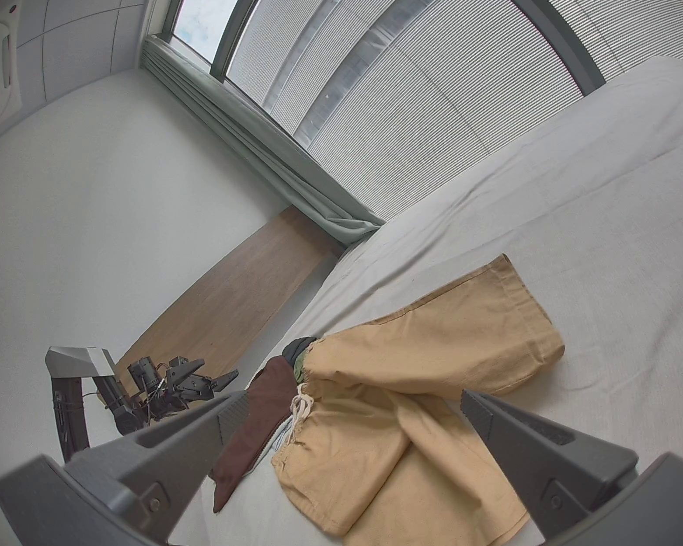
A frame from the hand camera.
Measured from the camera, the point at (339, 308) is 0.727 m away.
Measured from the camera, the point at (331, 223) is 1.316 m away.
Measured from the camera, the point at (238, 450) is 0.423 m away.
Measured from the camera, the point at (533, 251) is 0.275 m away.
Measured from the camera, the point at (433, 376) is 0.203 m away.
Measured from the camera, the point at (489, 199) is 0.500 m away.
